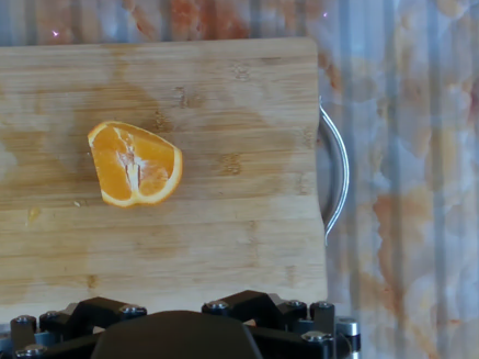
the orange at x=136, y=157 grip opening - 6.8 centimeters
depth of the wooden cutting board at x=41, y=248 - 42.1 centimeters
